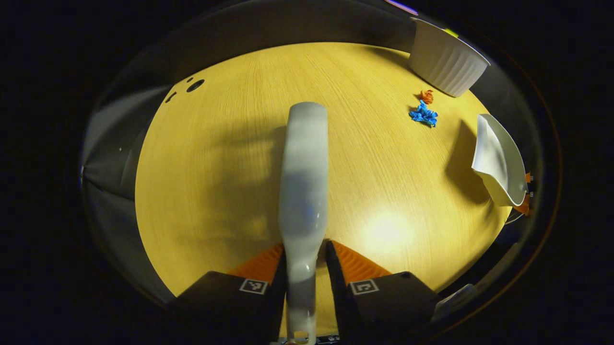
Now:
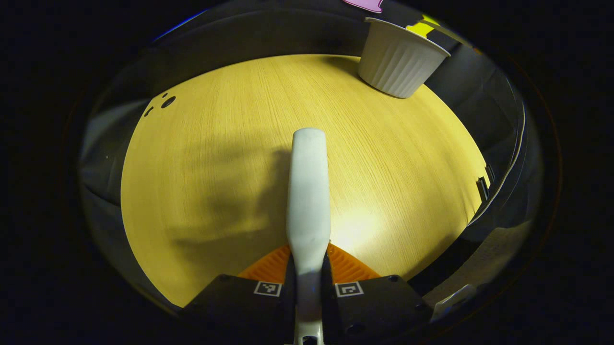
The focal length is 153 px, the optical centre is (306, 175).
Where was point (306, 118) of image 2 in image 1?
[384, 111]
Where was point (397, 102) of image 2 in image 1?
[450, 100]
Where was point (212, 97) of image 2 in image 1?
[255, 80]
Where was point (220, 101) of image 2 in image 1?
[268, 84]
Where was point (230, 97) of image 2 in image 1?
[280, 79]
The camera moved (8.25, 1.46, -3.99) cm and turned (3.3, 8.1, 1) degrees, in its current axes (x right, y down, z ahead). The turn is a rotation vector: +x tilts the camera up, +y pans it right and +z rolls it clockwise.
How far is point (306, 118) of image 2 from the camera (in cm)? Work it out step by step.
Match in image 1: (384, 111)
Lens distortion: too large to triangulate
Depth ~ 24.2 cm
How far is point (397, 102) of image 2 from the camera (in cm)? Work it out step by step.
Match in image 1: (450, 100)
Lens distortion: too large to triangulate
Depth ~ 29.2 cm
